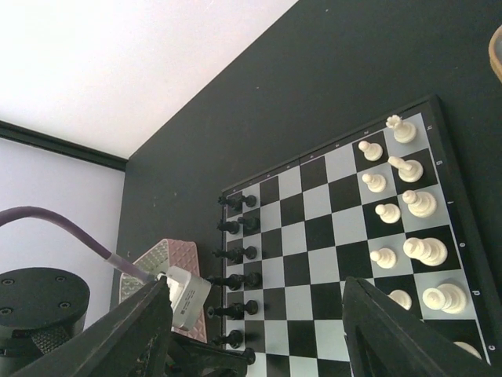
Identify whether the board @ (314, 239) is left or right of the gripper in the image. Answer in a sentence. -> That's right.
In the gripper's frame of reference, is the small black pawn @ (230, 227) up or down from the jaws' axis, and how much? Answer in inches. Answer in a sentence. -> The up/down move of the end effector in its own frame that lines it up with the small black pawn @ (230, 227) is 5.5 in down.
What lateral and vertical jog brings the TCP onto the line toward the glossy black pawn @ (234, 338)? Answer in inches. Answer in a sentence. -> The offset is 0.8 in left and 8.7 in down.
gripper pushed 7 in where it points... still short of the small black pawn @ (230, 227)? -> Yes.
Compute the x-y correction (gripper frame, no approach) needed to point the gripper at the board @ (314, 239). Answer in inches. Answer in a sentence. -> The in-plane displacement from the gripper axis to the board @ (314, 239) amounts to 2.3 in right and 4.1 in down.
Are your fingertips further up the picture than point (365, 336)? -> Yes.
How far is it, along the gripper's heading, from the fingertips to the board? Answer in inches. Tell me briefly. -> Approximately 7.0 in.
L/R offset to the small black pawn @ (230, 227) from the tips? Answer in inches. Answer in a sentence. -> I'd say 1.1 in left.
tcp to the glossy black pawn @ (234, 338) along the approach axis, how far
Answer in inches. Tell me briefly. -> Roughly 6.3 in ahead of the tips.
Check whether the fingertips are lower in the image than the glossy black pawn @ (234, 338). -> No.
